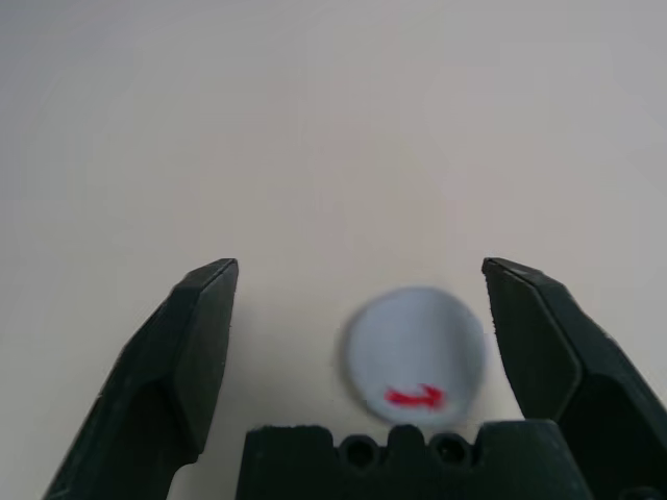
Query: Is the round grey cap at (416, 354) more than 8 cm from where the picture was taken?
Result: yes
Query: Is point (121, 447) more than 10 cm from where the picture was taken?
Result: no
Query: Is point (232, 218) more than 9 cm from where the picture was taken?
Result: yes
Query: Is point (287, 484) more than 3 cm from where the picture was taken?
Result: yes
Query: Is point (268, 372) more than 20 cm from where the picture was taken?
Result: no
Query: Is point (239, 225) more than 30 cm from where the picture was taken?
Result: no
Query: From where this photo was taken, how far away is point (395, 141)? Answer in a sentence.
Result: The camera is 20.2 cm from point (395, 141).
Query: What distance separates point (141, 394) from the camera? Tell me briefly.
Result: Maybe 7.0 cm.
